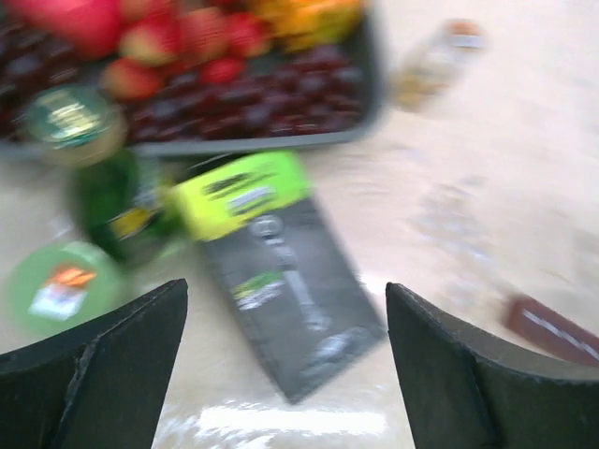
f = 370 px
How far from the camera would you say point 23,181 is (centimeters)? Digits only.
28.4
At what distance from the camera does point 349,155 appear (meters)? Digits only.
0.377
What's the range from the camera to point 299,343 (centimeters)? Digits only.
26.9
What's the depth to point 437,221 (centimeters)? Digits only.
39.2
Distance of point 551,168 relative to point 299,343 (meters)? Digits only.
0.406
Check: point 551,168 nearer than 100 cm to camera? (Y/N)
Y.
